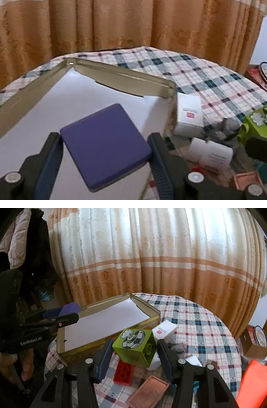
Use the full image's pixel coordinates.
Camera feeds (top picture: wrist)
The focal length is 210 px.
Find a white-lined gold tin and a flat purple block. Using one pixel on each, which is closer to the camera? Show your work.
White-lined gold tin: at (166, 87), depth ~ 31.4 cm
Flat purple block: at (105, 146), depth ~ 10.5 cm
Depths: 10.5 < 31.4
Closer: flat purple block
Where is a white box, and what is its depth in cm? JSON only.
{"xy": [189, 119], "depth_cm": 27.3}
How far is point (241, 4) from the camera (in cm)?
66.0
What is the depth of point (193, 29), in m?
0.754
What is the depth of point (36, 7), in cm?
55.8
